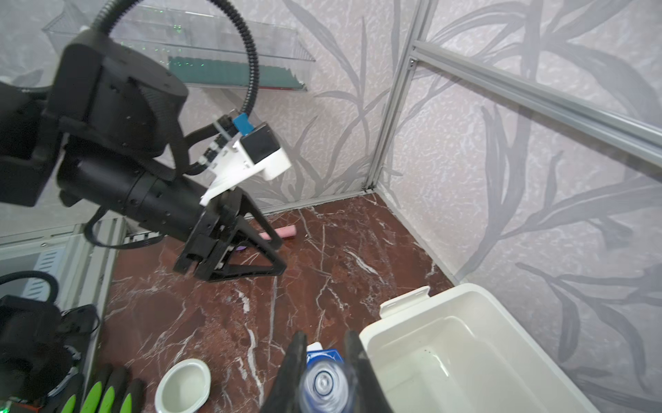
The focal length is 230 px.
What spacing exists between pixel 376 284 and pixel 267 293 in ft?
0.804

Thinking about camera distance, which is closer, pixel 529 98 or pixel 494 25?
pixel 529 98

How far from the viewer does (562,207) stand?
0.395m

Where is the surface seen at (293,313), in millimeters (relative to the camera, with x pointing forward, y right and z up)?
(470, -58, -199)

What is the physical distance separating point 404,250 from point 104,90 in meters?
0.618

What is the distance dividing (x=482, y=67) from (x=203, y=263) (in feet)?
1.797

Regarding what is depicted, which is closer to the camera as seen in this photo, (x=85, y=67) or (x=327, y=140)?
(x=85, y=67)

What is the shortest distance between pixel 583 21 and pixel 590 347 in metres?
0.482

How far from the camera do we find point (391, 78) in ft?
2.084

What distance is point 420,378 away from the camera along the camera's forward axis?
0.418 m

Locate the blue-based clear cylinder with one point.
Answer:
(322,384)

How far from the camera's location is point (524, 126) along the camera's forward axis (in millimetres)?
422

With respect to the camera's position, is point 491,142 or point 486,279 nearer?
point 491,142

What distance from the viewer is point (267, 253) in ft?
0.806

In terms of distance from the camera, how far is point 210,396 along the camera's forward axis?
363 millimetres

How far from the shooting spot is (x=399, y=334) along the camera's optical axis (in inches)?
13.09

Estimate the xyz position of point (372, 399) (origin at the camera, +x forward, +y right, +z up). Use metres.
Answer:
(0.061, 0.013, -0.047)

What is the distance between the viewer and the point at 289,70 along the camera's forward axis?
0.410m
